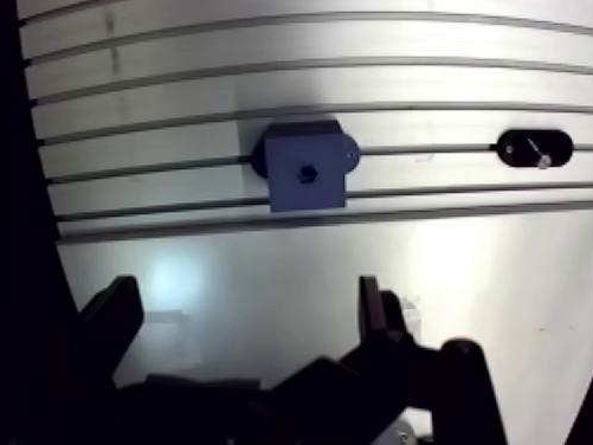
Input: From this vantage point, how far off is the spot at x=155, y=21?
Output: Somewhere near 435 mm.
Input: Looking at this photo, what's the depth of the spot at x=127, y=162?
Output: About 497 mm from the camera.
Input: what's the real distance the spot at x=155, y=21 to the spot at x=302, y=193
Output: About 244 mm, straight-line.
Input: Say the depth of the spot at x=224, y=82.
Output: It's roughly 463 mm from the lens.
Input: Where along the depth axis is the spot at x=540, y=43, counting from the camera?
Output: Estimated at 436 mm.
